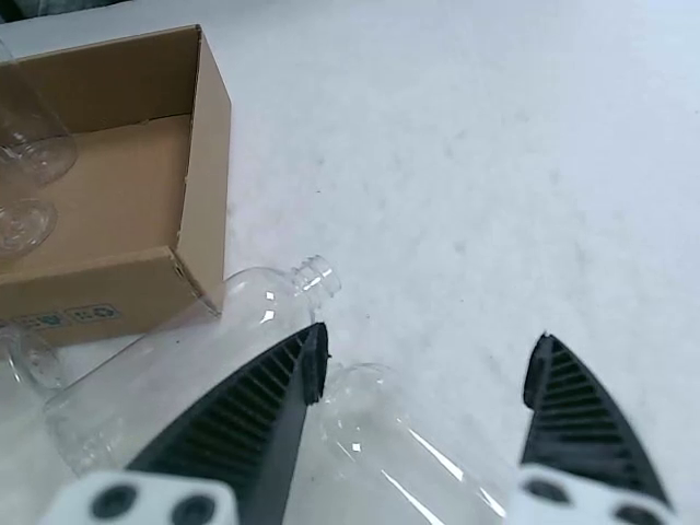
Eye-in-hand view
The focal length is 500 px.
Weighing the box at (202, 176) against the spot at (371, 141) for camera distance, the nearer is the box at (202, 176).
